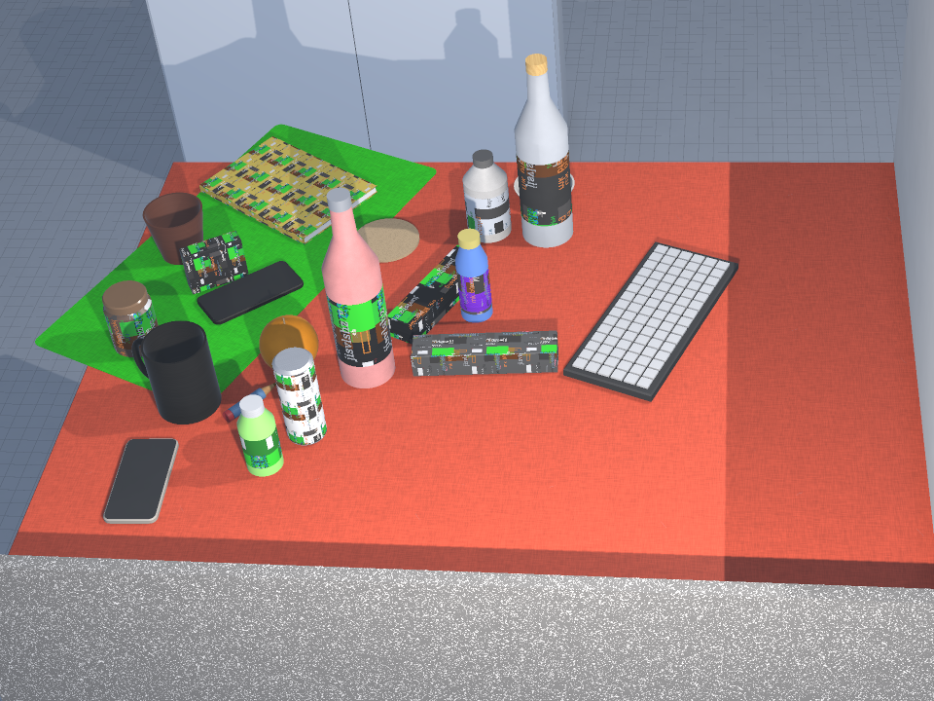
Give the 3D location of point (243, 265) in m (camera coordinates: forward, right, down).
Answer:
(2.504, -0.330, -0.126)

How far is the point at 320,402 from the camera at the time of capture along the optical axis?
2217 millimetres

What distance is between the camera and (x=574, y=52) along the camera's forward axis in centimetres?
416.5

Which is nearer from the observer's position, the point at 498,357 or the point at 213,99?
the point at 498,357

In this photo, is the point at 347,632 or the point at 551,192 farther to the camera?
the point at 551,192

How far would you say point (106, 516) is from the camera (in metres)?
2.167

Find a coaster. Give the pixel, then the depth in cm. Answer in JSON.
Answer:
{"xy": [390, 239], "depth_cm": 255.1}

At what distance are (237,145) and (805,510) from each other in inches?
80.12

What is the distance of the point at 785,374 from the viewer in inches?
89.21

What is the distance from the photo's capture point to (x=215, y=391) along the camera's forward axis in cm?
229.6

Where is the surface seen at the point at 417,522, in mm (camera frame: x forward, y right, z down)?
(2124, -62, 215)

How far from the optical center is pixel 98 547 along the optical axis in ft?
7.019

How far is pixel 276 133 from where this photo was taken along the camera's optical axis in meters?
2.794

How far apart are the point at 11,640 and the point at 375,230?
843mm

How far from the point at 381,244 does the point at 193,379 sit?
42.6 centimetres

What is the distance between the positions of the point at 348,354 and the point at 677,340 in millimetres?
447

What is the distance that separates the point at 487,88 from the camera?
3.638 m

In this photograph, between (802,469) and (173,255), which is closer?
(802,469)

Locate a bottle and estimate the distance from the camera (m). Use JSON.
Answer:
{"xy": [356, 300], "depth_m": 2.212}
